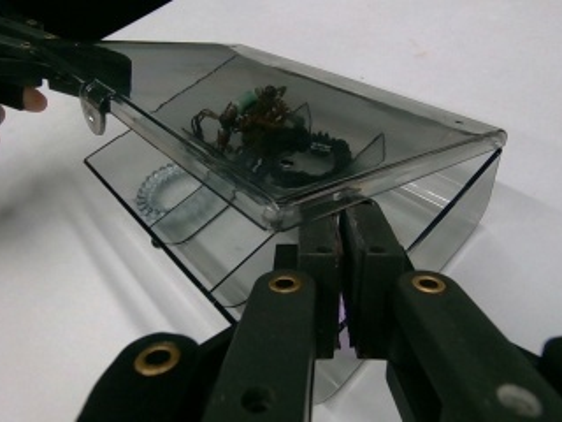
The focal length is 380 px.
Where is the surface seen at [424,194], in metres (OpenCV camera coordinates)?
(0.076, -0.009, 0.197)

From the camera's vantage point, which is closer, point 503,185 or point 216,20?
point 503,185

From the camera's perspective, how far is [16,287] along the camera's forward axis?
0.24 m

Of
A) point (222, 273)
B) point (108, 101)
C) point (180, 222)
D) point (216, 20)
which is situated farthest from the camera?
point (216, 20)

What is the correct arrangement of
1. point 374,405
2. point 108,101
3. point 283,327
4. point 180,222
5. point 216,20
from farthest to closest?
point 216,20 > point 180,222 > point 108,101 > point 374,405 > point 283,327

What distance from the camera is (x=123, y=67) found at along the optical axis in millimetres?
206

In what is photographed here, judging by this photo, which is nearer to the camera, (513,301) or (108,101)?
(513,301)

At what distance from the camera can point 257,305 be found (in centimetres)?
6.5

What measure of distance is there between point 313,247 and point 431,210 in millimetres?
129

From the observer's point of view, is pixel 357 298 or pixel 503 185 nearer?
pixel 357 298

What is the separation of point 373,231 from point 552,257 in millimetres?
125

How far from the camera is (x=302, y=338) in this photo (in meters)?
0.06

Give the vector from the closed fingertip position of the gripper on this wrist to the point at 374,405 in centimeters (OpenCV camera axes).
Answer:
(2.1, 6.8, 3.2)

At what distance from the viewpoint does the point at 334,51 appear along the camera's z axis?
1.048ft

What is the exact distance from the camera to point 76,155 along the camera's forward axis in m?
0.32

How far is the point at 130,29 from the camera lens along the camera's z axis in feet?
1.59

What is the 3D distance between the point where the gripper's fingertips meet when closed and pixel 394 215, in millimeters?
92

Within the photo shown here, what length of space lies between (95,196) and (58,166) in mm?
68

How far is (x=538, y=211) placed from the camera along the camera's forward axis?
0.574ft

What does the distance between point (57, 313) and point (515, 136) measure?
0.28m

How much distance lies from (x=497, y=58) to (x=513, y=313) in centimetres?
19.1

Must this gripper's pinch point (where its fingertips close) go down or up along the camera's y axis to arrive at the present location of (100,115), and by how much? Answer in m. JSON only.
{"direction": "up", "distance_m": 0.051}

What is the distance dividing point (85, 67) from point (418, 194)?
0.18m

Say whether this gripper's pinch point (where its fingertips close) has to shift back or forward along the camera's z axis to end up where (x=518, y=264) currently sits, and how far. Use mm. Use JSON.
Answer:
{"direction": "forward", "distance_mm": 50}

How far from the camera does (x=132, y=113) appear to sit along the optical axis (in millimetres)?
165

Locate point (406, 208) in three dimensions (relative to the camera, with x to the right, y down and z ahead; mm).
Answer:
(65, -1, 194)

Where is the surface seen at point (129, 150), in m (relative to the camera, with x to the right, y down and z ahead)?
(-0.118, -0.047, 0.305)
